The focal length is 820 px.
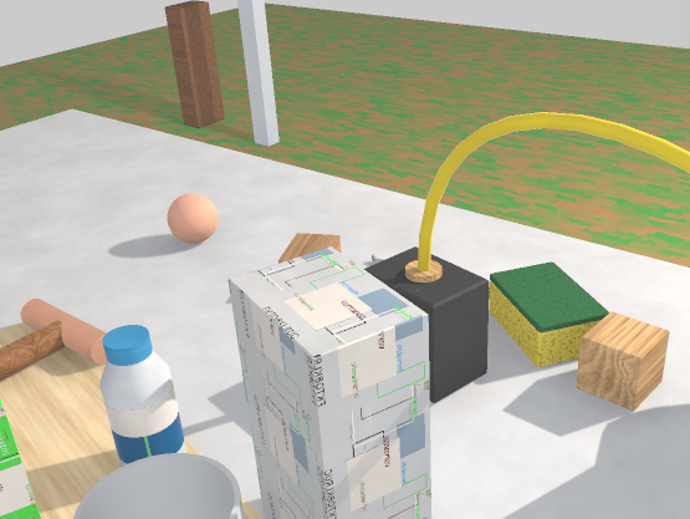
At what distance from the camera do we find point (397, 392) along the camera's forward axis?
0.422m

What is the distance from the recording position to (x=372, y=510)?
0.447 metres

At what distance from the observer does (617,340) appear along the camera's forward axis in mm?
605

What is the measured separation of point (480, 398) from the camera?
631 mm

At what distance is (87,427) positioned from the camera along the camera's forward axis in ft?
2.074

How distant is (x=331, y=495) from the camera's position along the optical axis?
425 mm

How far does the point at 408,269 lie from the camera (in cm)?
62.9

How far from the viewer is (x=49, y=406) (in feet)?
2.165
